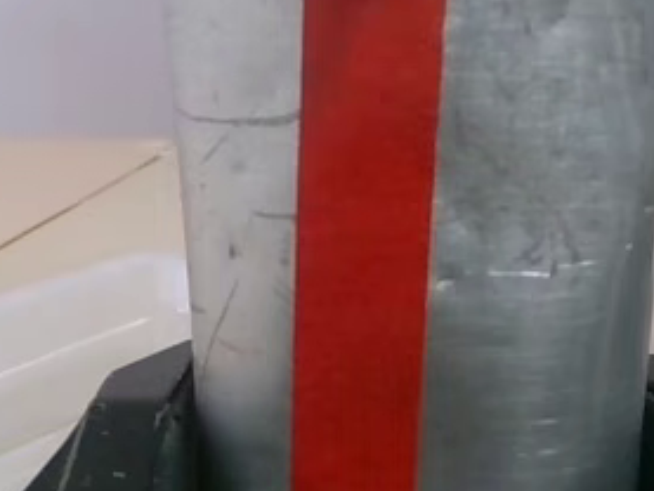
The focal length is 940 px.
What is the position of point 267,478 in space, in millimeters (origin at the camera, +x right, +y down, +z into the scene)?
(-5, 19, 73)

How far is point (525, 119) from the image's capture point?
0.208ft

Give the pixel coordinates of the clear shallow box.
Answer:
[10, 397]

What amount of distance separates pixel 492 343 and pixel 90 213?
0.424m

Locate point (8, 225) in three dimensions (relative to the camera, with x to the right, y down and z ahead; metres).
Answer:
(-0.155, -0.009, 0.451)

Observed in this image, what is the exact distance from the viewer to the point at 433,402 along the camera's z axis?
0.215 ft

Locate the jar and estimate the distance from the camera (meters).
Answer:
(409, 291), 0.064 meters

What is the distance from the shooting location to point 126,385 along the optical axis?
0.269ft

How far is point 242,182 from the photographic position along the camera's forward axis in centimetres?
6.8

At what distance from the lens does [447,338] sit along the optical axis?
0.065 metres

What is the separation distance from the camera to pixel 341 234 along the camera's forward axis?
6.4 cm

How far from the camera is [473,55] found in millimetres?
62

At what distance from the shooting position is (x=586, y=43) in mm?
64

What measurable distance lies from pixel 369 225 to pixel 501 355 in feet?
0.044
